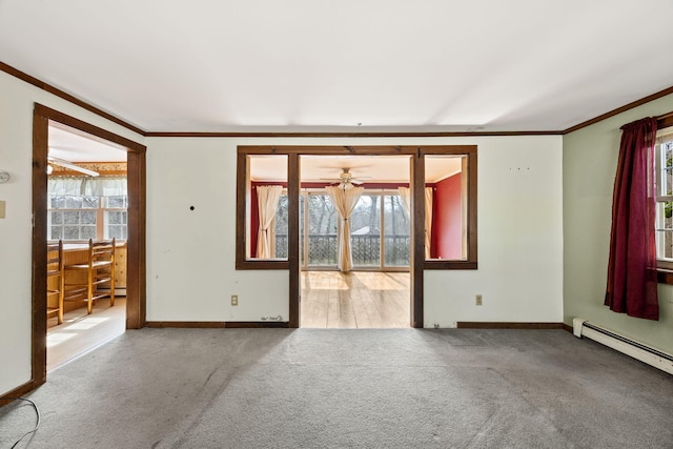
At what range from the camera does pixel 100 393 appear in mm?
2072

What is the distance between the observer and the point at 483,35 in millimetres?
1650

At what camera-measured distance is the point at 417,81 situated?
2.18m

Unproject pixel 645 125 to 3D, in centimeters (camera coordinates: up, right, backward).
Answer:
(81, 254, -242)

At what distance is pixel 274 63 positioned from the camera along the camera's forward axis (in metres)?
1.95

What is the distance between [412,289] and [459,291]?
0.52m

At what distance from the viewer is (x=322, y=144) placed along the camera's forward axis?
343 centimetres

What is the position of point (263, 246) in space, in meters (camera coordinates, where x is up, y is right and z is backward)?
(-0.53, -1.75, -7.08)

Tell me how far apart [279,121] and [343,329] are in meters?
2.35

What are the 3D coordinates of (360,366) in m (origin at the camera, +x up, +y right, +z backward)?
(-1.19, 0.20, -2.46)

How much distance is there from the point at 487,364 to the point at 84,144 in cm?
555

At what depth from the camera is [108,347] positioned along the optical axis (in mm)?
2824

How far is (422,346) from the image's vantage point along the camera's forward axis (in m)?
2.87

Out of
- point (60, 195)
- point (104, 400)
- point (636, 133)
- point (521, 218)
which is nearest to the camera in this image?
point (104, 400)

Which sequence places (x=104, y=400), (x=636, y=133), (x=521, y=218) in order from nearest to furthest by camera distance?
(x=104, y=400) → (x=636, y=133) → (x=521, y=218)

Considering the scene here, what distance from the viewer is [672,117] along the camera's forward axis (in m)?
2.30

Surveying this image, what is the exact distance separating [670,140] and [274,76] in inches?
126

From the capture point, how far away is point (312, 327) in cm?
338

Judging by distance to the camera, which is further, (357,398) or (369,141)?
(369,141)

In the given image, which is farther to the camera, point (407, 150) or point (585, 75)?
point (407, 150)

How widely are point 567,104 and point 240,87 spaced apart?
2.79m

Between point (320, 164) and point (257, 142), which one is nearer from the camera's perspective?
point (257, 142)

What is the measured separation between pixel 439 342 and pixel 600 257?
1794mm
